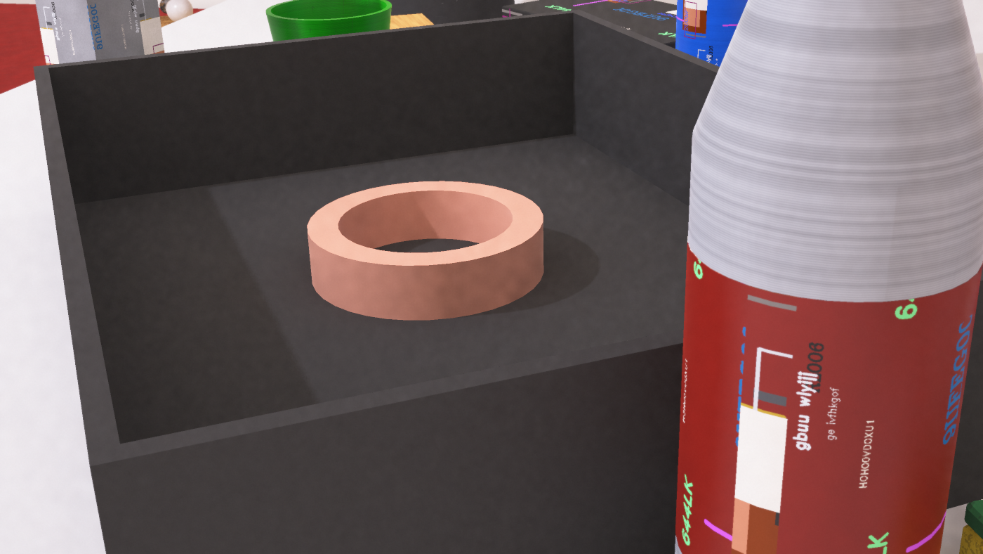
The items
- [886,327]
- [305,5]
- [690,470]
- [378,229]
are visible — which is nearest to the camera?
[886,327]

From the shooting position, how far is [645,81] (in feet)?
2.028

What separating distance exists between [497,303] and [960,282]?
276 mm

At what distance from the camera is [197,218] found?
600 mm

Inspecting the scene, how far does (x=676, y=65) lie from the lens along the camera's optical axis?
0.585 m

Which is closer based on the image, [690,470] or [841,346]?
[841,346]

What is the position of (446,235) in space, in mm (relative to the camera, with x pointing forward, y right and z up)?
(565, -21, 20)

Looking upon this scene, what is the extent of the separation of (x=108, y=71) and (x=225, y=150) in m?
0.072

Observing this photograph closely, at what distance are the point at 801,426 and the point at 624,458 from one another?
7.6 centimetres

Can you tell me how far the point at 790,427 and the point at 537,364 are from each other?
7.2 centimetres

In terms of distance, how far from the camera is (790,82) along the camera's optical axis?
22.1cm

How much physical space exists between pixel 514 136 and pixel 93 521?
0.394 m

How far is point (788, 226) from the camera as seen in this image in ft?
0.739

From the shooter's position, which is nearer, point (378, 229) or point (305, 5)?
point (378, 229)

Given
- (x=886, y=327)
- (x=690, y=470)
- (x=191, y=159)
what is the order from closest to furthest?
(x=886, y=327), (x=690, y=470), (x=191, y=159)

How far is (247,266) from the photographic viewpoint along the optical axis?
542 mm

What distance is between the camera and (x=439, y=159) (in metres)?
0.678

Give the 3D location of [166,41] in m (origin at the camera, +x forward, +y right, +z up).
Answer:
(0.998, -0.271, 0.196)

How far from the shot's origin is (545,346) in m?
0.461

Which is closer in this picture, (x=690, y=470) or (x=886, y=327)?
(x=886, y=327)

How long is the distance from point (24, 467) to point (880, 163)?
300 mm

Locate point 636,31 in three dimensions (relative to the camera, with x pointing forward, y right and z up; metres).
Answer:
(0.812, 0.098, 0.166)

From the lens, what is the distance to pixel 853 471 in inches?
9.50
